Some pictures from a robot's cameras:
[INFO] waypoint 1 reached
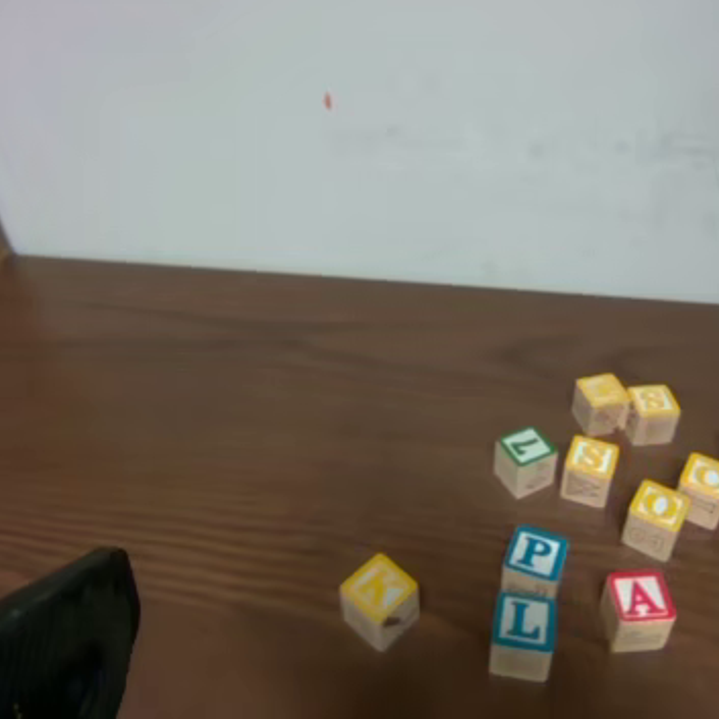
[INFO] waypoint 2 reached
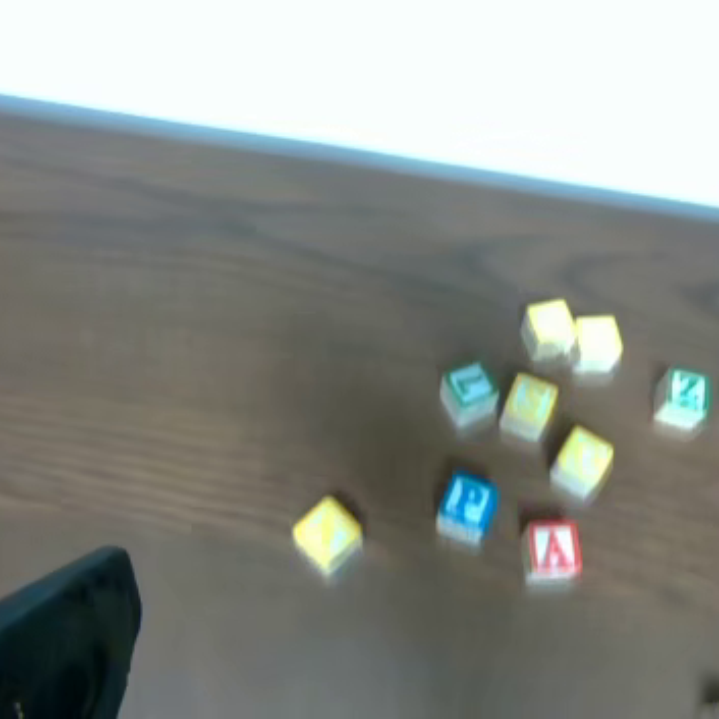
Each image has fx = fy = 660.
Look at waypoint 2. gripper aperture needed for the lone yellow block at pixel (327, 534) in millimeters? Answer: 34
